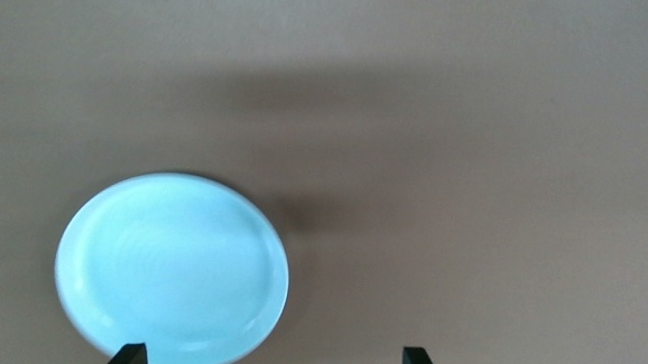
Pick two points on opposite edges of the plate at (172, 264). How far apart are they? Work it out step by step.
Actual span ~ 18.9 cm
Edges: (55, 273), (287, 273)
Span in the image = 287 - 55 = 232 px
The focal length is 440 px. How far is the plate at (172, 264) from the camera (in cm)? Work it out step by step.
Depth = focal length * actual span / span in the image = 440 * 18.9 / 232 = 35.8 cm
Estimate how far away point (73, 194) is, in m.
0.339
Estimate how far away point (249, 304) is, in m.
0.381
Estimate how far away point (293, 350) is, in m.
0.407
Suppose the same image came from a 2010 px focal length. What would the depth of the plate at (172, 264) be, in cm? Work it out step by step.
Depth = focal length * actual span / span in the image = 2010 * 18.9 / 232 = 163.7 cm
